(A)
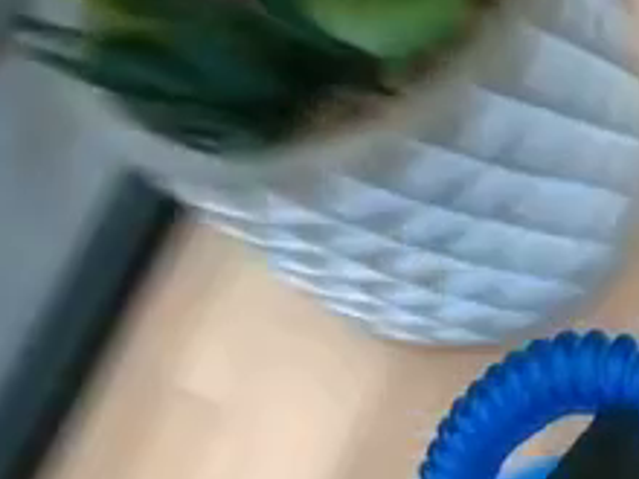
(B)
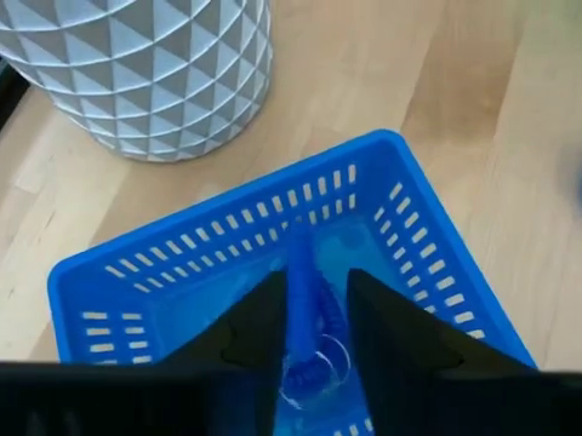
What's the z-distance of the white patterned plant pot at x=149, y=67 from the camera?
0.155 meters.
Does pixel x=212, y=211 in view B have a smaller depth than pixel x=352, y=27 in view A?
Yes.
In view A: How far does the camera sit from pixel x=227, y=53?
0.194 meters.
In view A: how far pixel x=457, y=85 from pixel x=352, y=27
0.024 meters.
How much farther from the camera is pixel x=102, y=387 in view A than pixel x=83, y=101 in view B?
0.186 meters.
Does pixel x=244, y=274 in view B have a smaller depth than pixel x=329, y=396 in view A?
Yes.
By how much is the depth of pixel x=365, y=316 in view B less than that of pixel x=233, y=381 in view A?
0.250 meters.
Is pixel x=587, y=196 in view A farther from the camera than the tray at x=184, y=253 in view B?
Yes.
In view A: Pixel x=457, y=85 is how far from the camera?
0.189 meters.
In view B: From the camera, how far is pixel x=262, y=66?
0.209 meters.
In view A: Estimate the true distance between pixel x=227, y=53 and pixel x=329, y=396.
0.150 meters.
